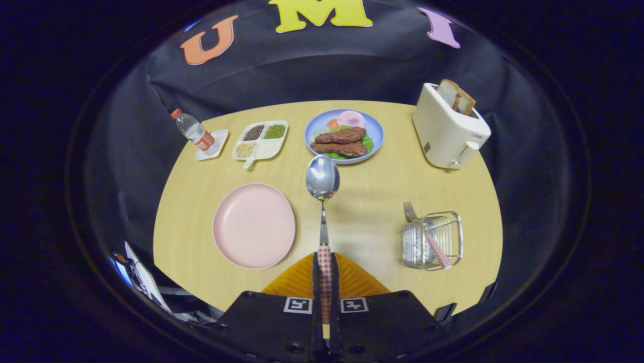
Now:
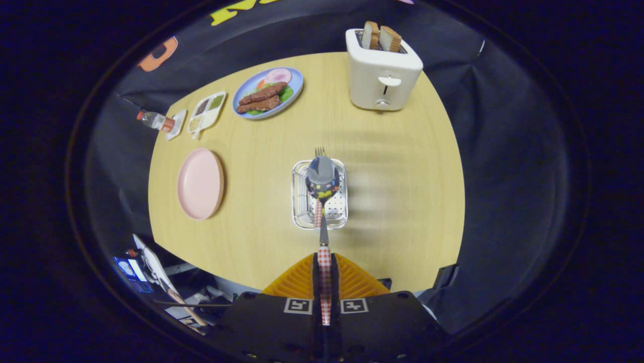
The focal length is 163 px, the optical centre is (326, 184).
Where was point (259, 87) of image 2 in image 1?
[331, 127]
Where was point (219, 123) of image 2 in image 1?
[280, 157]
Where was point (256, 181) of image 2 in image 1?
[340, 233]
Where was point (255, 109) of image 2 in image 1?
[338, 152]
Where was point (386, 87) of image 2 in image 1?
[464, 150]
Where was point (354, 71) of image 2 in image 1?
[445, 133]
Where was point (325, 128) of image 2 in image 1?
[409, 182]
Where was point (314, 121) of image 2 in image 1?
[398, 175]
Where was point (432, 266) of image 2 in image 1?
[479, 291]
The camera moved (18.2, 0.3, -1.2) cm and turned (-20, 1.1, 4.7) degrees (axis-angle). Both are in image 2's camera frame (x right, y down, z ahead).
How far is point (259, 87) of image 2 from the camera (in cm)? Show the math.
Match in image 1: (331, 127)
Lens distortion: too large to triangulate
Estimated depth ≈ 35.2 cm
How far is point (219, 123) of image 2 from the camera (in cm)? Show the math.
Match in image 1: (280, 157)
Lens distortion: too large to triangulate
Estimated depth ≈ 37.4 cm
